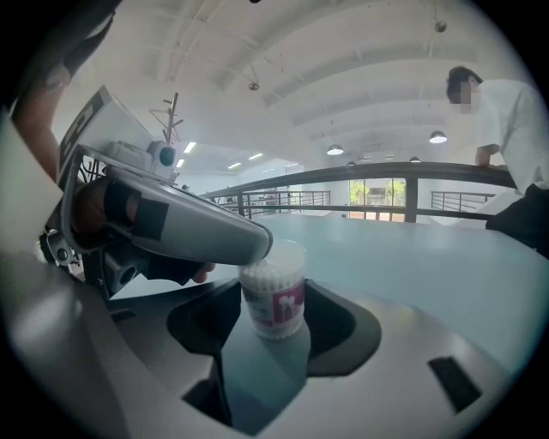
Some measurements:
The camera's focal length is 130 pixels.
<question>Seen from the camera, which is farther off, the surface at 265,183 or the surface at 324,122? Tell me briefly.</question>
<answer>My answer is the surface at 324,122.</answer>
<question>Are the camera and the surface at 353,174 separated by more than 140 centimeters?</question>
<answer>No</answer>
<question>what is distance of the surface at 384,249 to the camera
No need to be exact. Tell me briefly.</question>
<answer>26 centimeters.</answer>
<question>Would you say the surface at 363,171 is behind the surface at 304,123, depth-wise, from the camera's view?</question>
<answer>No</answer>
